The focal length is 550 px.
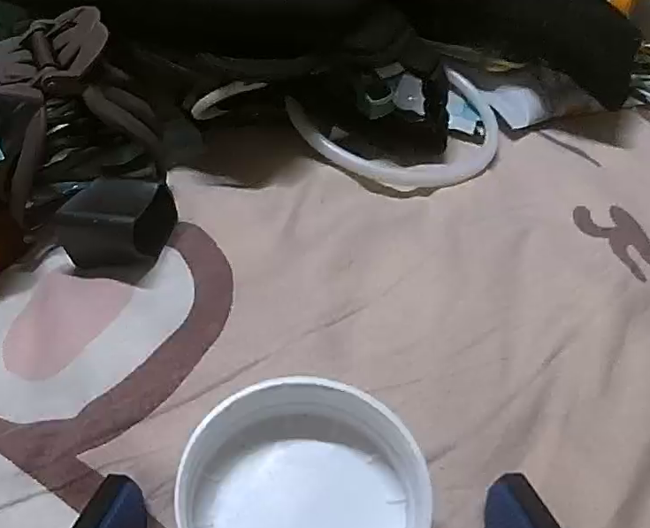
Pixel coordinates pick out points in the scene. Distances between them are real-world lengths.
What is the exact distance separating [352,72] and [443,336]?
0.295 feet

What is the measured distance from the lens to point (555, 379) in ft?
0.438

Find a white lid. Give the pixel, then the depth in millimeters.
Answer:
[302, 503], 109 millimeters

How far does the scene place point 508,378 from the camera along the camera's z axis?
13.4cm

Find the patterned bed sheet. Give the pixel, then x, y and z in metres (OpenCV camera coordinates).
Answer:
(623,301), at (0.095, 0.009, 0.154)

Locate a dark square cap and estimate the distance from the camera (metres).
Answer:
(115, 222), 0.148 metres

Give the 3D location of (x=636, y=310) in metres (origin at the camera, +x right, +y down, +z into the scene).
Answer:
(0.098, 0.012, 0.152)

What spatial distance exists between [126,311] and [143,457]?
0.046m

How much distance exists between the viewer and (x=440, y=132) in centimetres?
19.3

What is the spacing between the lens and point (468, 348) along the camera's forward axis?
140mm

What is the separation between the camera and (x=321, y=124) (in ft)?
0.633

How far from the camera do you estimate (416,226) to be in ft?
0.565

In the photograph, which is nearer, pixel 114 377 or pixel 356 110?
pixel 114 377

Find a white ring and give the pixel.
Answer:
[404, 160]

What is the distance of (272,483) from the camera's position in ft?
0.365

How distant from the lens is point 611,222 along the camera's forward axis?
0.180 meters

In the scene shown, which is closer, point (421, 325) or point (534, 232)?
point (421, 325)

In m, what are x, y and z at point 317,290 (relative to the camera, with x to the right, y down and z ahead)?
(-0.002, 0.007, 0.153)

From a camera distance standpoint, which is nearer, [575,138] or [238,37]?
[238,37]

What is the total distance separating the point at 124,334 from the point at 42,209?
0.055 metres

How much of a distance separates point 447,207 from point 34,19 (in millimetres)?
167
